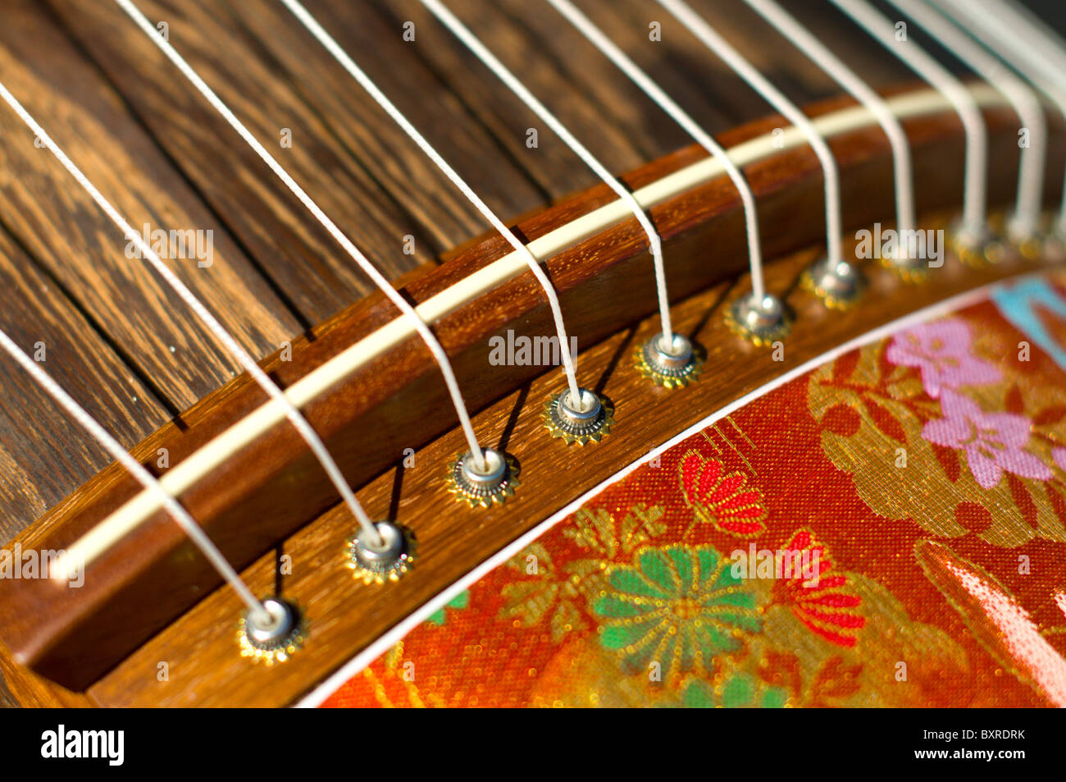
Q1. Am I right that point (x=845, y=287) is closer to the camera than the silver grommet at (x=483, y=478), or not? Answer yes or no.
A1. no

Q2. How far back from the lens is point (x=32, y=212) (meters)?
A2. I'd estimate 0.224 m.

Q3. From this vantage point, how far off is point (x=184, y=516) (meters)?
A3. About 0.177 m.

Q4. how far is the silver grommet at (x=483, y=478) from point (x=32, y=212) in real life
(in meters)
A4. Just about 0.090 m.

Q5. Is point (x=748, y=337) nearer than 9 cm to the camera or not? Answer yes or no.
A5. no

